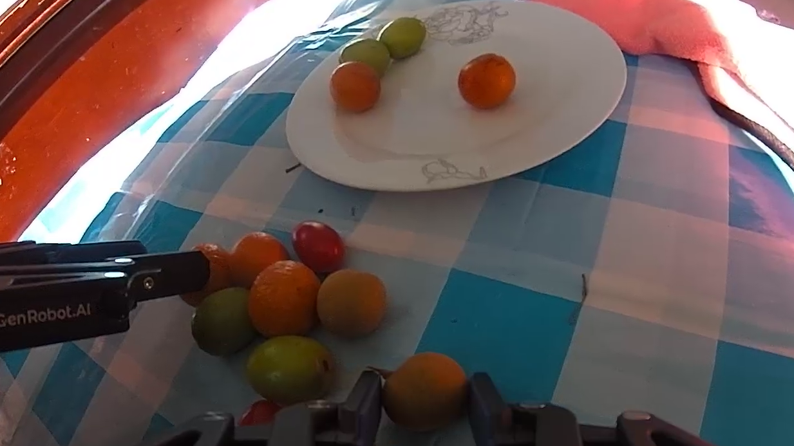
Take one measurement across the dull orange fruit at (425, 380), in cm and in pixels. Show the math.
Actual size ≈ 2.4 cm
Edge pixels: (425, 352), (425, 430)
Apparent size = 430 − 352 = 78 px
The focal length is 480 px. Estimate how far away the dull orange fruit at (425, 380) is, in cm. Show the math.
Distance from the camera = focal length × actual size ÷ apparent size = 480 × 2.4 ÷ 78 = 14.8 cm
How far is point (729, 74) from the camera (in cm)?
20.6
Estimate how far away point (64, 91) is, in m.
0.30
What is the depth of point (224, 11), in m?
0.43
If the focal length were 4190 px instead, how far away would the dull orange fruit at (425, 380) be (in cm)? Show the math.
Distance from the camera = focal length × actual size ÷ apparent size = 4190 × 2.4 ÷ 78 = 128.9 cm
